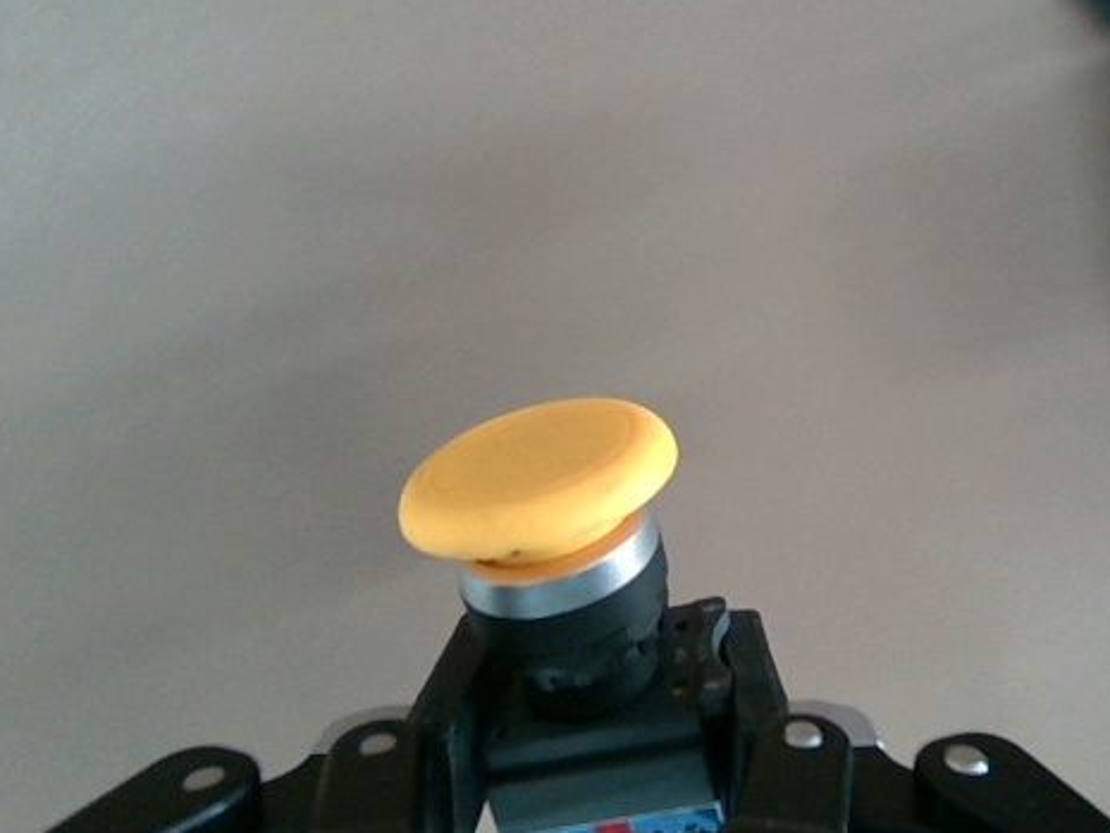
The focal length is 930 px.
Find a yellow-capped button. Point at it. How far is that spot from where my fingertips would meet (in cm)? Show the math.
Where the fingertips would meet: pixel (613, 663), depth: about 16.4 cm
Yellow-capped button: pixel (528, 488), depth: about 12.0 cm
Ahead = object depth - fingertip depth = 12.0 - 16.4 = -4.4 cm
Right of the fingertips: about -0.8 cm
Down from the fingertips: about -4.0 cm
Distance = sqrt(ahead^2 + right^2 + down^2) = sqrt((-4.4)^2 + (-0.8)^2 + (-4.0)^2) = 6.0 cm
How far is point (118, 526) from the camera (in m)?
0.328
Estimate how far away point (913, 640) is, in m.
0.365
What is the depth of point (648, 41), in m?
0.273
